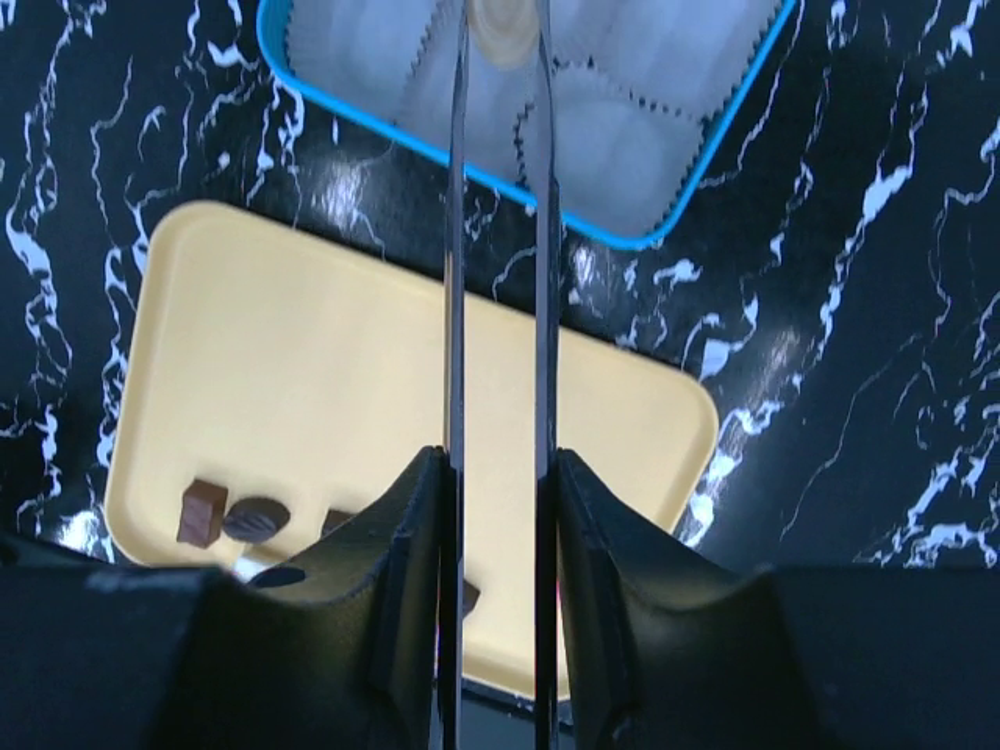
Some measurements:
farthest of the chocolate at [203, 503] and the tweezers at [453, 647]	The chocolate
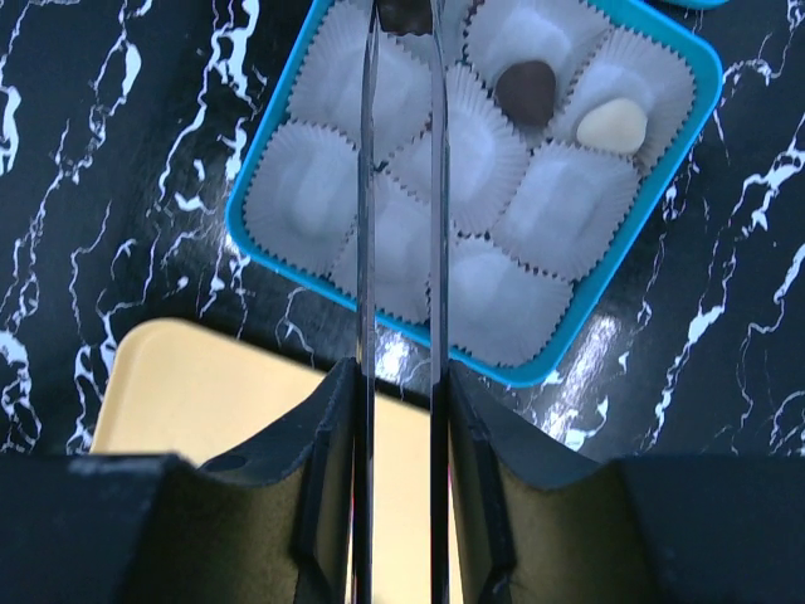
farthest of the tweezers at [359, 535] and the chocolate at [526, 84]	The chocolate
